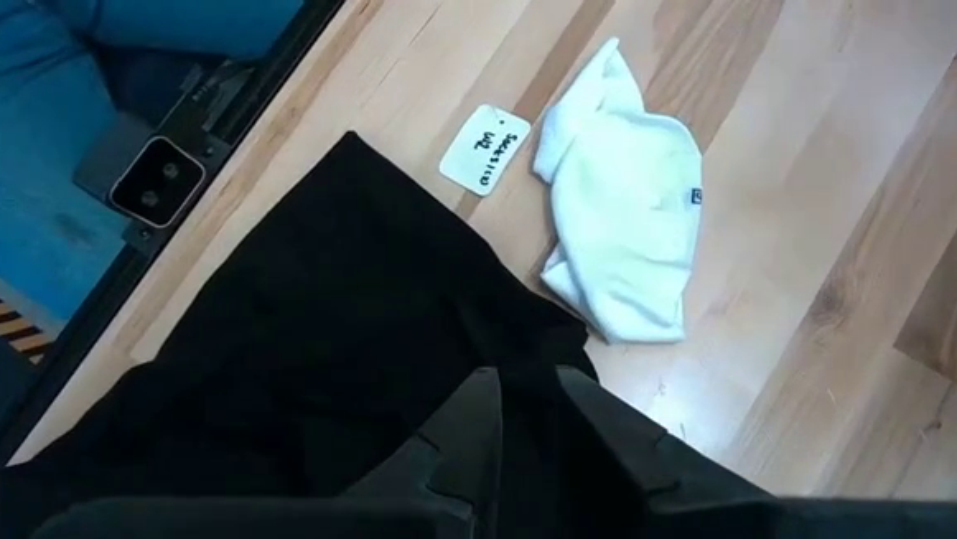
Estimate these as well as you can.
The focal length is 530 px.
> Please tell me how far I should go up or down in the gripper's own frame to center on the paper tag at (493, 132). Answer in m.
It's 0.039 meters up.
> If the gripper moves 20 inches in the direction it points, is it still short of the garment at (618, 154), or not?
no
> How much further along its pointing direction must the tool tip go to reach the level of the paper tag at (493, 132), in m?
0.215 meters.
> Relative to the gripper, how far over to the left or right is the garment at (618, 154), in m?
Something like 0.068 meters right.
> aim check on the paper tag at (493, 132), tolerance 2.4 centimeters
no
